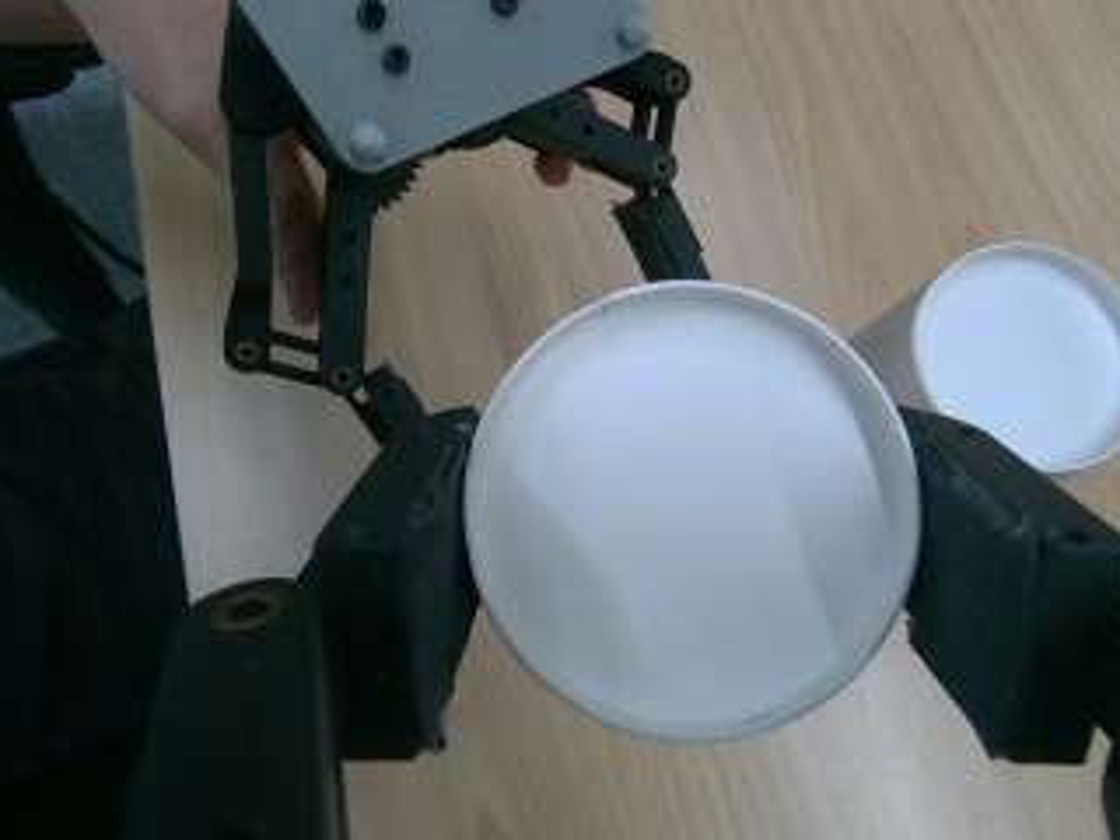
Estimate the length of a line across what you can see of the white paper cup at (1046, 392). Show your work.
Physical span ≈ 5.4 cm
Endpoints: (950, 270), (1099, 460)
Apparent span = √((1099 - 950)² + (460 - 270)²) = 241 px
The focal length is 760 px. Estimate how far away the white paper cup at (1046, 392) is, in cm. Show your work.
Depth = focal length · physical span / apparent span = 760 · 5.4 / 241 = 17.0 cm
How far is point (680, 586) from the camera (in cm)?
8.6
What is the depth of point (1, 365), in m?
0.51
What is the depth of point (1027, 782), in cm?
30.3
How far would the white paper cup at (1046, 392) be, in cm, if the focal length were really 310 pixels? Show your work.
Depth = focal length · physical span / apparent span = 310 · 5.4 / 241 = 6.9 cm
